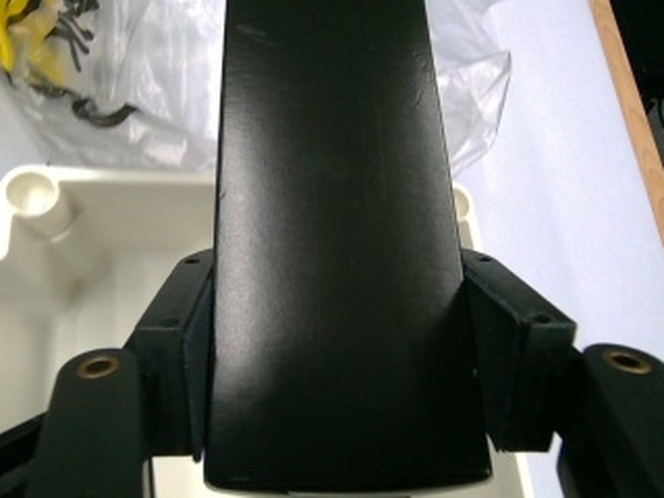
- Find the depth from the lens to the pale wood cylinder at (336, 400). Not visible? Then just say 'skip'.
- skip
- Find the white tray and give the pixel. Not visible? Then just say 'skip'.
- (100, 223)
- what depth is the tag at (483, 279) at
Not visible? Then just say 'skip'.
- skip
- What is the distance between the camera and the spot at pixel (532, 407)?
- 7.5 centimeters
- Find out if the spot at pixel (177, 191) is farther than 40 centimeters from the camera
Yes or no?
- no
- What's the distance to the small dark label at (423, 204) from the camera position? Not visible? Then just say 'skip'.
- skip
